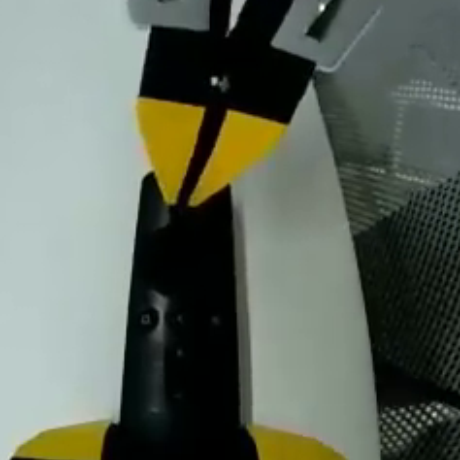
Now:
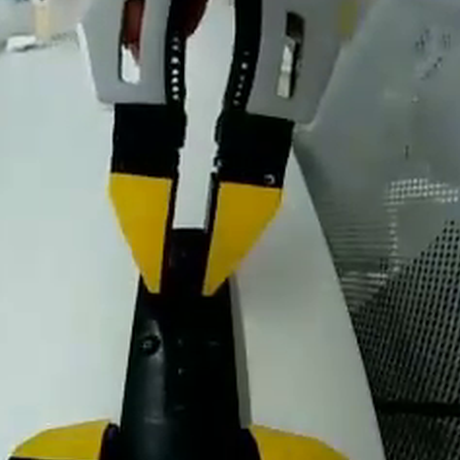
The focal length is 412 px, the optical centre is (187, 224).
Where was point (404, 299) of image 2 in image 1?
[408, 236]
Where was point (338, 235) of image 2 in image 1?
[346, 155]
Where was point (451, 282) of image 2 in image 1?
[459, 231]
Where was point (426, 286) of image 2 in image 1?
[432, 226]
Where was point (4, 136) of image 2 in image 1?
out of view
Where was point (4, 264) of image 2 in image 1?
out of view
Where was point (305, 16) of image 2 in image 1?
out of view
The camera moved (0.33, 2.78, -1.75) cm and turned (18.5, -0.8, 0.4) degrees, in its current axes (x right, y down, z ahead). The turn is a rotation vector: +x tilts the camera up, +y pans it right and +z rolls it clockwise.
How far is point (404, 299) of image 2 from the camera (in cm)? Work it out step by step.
Same point in image 1: (408, 236)
Lens distortion: too large to triangulate
Depth ≈ 20.7 cm
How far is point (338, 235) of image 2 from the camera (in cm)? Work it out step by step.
Same point in image 1: (346, 155)
Lens distortion: too large to triangulate
Depth ≈ 26.0 cm
